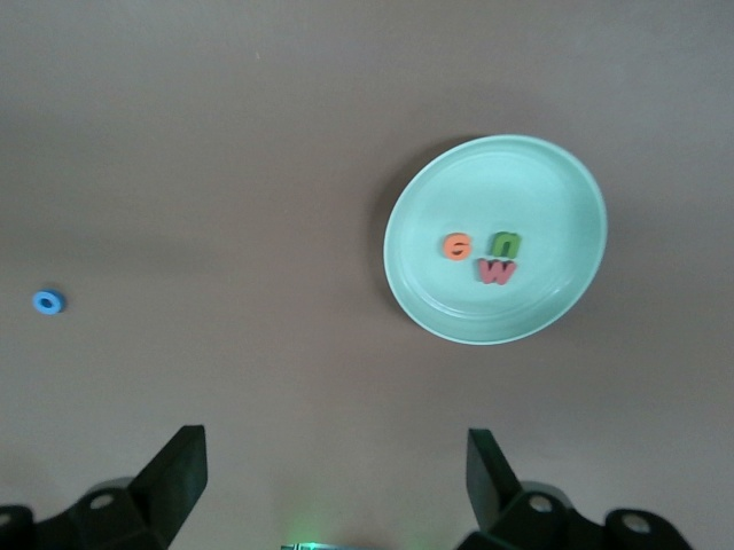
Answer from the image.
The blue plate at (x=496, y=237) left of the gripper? no
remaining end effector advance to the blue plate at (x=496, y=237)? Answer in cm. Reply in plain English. To be level with the blue plate at (x=496, y=237), the gripper must still advance 25.5 cm.
